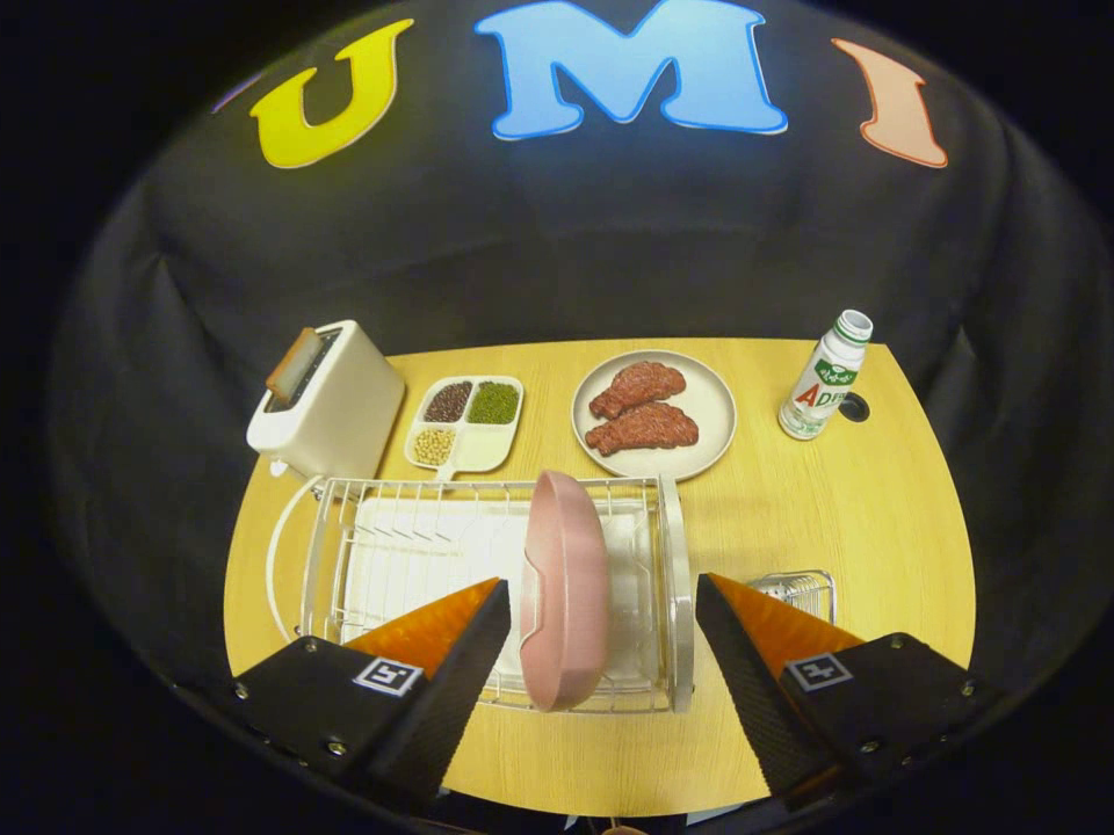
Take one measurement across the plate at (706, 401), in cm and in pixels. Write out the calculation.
True span ≈ 20.6 cm
Opposite edges: (572, 408), (736, 419)
Span in pixels = √((736 − 572)² + (419 − 408)²) = 164 px
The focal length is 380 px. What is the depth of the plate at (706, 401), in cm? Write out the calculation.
Distance from the camera = focal length × true span ÷ span in pixels = 380 × 20.6 ÷ 164 = 47.7 cm
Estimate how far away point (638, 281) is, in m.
0.498
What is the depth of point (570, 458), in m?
0.448
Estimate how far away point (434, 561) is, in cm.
37.1
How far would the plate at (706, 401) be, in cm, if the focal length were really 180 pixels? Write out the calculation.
Distance from the camera = focal length × true span ÷ span in pixels = 180 × 20.6 ÷ 164 = 22.6 cm
